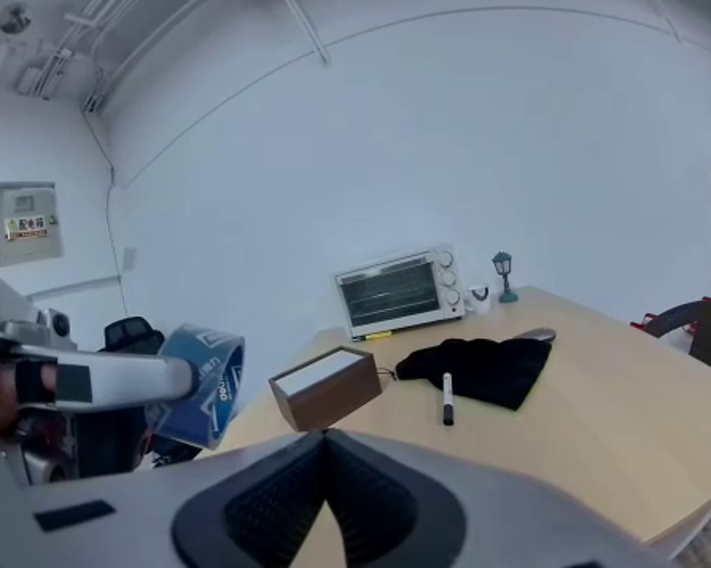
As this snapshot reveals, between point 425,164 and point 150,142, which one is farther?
point 150,142

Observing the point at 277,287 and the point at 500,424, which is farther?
the point at 277,287

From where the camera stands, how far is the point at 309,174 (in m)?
1.062

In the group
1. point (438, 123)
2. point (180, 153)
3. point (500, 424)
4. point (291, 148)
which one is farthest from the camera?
point (180, 153)

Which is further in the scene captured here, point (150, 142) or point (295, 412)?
point (150, 142)

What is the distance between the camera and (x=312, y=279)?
1117 millimetres

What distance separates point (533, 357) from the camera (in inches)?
17.06

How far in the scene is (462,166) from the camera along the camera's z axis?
3.131 ft

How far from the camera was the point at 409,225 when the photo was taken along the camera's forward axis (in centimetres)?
102.2

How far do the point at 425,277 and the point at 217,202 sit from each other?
111.8 centimetres

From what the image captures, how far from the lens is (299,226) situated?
1.097m

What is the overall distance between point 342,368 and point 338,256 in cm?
70.2

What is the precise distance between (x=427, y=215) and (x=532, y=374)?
76.6cm

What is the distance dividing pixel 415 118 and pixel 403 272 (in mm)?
708

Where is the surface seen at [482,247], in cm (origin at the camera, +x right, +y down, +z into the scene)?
(53.9, -16.1, 98.2)

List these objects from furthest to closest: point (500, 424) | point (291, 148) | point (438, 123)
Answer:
point (291, 148) > point (438, 123) > point (500, 424)

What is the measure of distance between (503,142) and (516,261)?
1.678 feet

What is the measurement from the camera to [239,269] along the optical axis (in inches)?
46.23

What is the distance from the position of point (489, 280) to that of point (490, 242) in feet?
0.528

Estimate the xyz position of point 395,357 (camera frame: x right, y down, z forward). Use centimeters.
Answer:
(11.6, 20.5, 66.0)

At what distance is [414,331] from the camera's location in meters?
0.811

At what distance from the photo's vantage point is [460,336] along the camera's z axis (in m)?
0.674

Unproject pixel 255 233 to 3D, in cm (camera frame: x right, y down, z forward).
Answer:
(-49.6, -26.5, 113.7)
